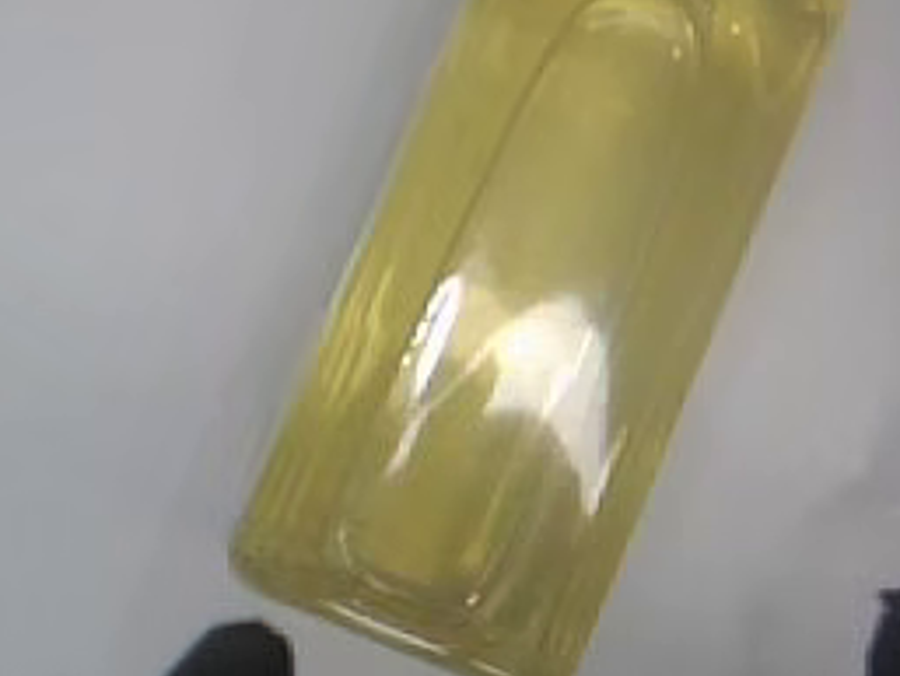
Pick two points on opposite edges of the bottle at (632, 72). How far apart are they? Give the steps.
Real span ≈ 5.7 cm
Opposite edges: (467, 3), (790, 139)
Apparent span = √((790 − 467)² + (139 − 3)²) = 350 px
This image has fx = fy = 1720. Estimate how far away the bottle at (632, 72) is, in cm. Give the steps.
Depth = focal length × real span / apparent span = 1720 × 5.7 / 350 = 28.0 cm
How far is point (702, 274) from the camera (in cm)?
28.0
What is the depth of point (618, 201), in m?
0.274
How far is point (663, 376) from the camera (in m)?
0.278
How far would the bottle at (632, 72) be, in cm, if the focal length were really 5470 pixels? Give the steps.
Depth = focal length × real span / apparent span = 5470 × 5.7 / 350 = 89.1 cm
